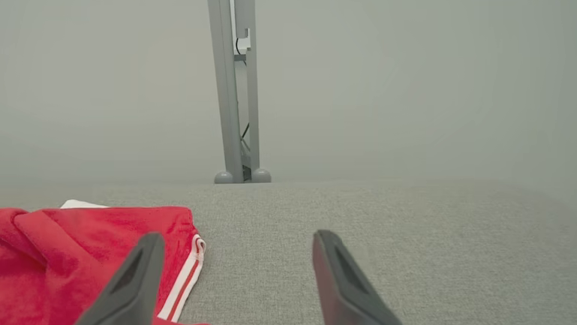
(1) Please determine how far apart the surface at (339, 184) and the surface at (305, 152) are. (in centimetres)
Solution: 29.2 centimetres
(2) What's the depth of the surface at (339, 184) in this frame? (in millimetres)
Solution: 462 millimetres
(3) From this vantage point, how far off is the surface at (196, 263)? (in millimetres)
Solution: 287 millimetres
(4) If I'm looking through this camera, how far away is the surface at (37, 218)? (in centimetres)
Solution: 23.6 centimetres
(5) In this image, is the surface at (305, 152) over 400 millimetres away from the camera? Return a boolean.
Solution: true
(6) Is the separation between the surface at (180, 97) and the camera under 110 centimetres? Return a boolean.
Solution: true
